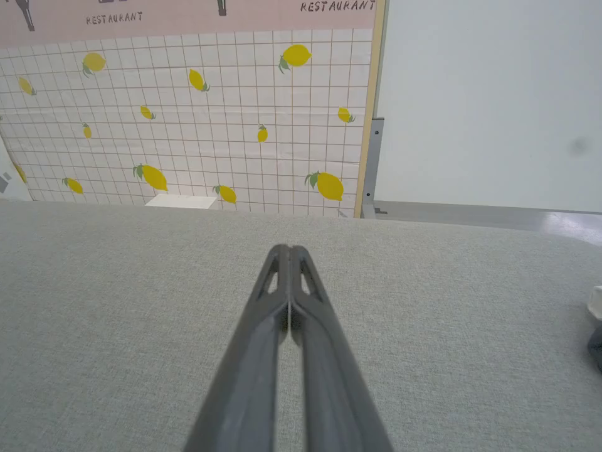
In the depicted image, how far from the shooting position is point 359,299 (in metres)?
0.302

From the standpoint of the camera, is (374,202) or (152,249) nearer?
(152,249)

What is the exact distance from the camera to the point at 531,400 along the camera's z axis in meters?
0.222

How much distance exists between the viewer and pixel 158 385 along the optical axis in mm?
222

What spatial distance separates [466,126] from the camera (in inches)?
38.43

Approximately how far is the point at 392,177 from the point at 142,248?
901 mm

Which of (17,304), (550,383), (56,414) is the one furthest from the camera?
(17,304)

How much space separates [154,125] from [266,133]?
13.98 inches

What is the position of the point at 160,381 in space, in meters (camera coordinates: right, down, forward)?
(-0.106, 0.117, 0.224)

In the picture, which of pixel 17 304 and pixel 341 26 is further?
pixel 341 26

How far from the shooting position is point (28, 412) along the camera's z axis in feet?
0.658

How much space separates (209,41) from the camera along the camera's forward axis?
791 mm

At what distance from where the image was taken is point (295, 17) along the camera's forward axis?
74.7cm

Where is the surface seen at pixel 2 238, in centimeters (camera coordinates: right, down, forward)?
(-42.6, 1.8, 40.2)

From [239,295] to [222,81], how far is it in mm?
728

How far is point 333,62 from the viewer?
0.785 meters

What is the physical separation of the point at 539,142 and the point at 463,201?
26.9 cm

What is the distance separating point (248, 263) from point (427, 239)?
9.21 inches

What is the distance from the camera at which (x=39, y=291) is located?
0.984 ft

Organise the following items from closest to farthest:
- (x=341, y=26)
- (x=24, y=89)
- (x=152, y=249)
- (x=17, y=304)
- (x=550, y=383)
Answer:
(x=550, y=383), (x=17, y=304), (x=152, y=249), (x=341, y=26), (x=24, y=89)

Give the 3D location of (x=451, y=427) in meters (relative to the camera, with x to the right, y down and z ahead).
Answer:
(0.098, 0.131, 0.205)

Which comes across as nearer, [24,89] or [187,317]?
[187,317]

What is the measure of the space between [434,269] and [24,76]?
126.5 cm
